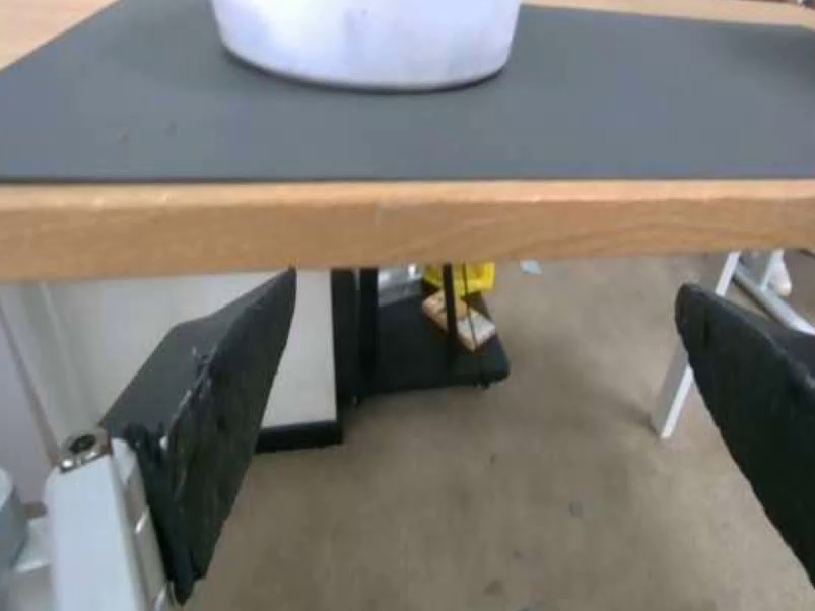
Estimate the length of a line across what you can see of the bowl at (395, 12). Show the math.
True size ≈ 18.8 cm
Edges: (214, 12), (519, 12)
Size in pixels = 519 - 214 = 305 px
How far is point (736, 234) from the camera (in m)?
0.23
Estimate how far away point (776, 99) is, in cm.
37.7
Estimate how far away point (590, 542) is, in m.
1.01
